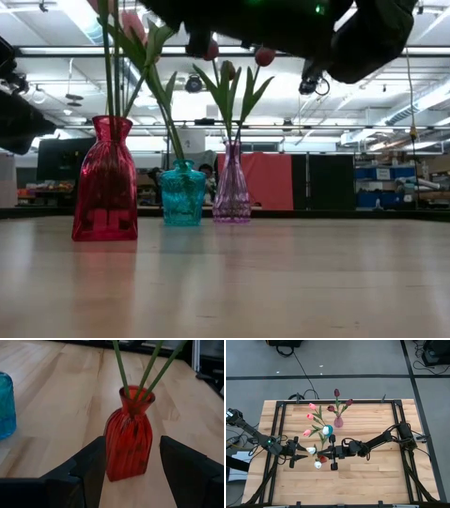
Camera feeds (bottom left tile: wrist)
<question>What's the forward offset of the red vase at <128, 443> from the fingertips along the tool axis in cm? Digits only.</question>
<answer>5.9</answer>
